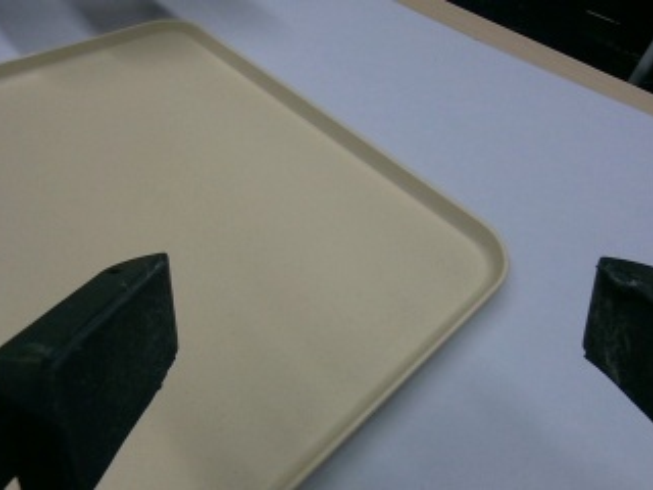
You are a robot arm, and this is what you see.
**Question:** Which is nearer to the camera, would you say: the point at (449, 23) or the point at (507, 393)?
**Answer:** The point at (507, 393)

**Question:** Tell me: the point at (449, 25) or the point at (454, 388), which is nearer the camera?
**Answer:** The point at (454, 388)

**Question:** Tell me the distance from the camera to the point at (539, 358). A rough figure will do.
**Answer:** 222 millimetres

**Question:** Give the depth of the point at (225, 47) relative to the camera. A rough figure will do.
**Answer:** 386 millimetres

**Question:** What's the camera's distance to the point at (303, 415)? A rough figure will do.
**Answer:** 198 millimetres

**Question:** what's the real distance the point at (303, 415) to the point at (449, 23)
A rough figure will do.
**Answer:** 448 millimetres

**Question:** How far do you reckon the point at (454, 388) is from the point at (507, 393)? A rough figure will do.
**Answer:** 26 millimetres

